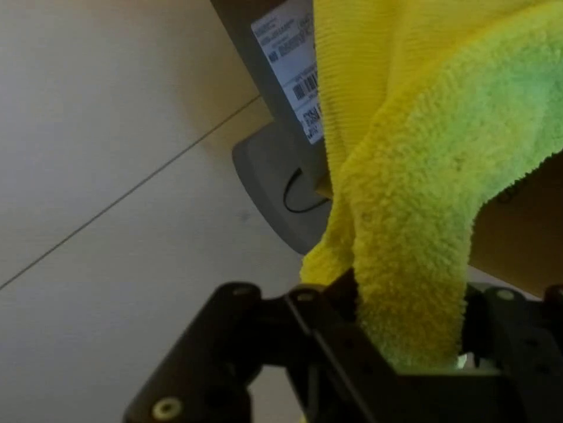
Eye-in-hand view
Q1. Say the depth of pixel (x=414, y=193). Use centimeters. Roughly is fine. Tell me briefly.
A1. Pixel (x=414, y=193) sits 12 centimeters from the camera.

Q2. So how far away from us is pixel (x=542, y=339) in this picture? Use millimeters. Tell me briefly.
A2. From where the picture was taken, pixel (x=542, y=339) is about 95 millimeters away.

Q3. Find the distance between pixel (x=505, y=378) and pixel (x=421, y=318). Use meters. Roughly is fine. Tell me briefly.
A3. The straight-line distance between pixel (x=505, y=378) and pixel (x=421, y=318) is 0.04 meters.

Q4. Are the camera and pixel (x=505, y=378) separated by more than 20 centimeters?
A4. nope

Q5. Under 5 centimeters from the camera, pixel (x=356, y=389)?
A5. nope

